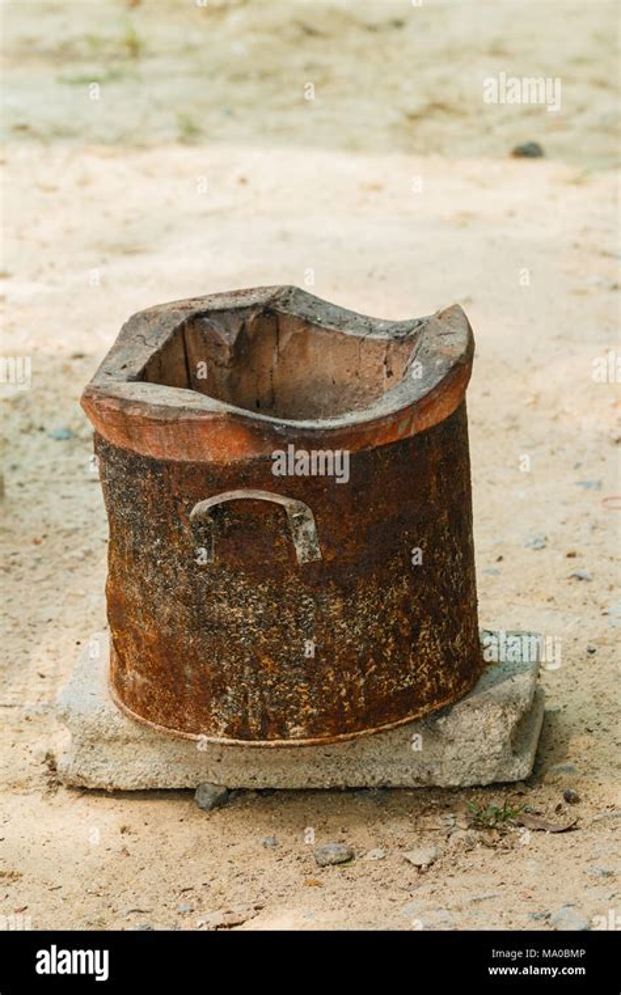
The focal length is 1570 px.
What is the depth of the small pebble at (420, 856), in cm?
329.3
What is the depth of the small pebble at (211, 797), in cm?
351.6
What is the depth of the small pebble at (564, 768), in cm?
359.8
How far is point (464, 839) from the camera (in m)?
3.35
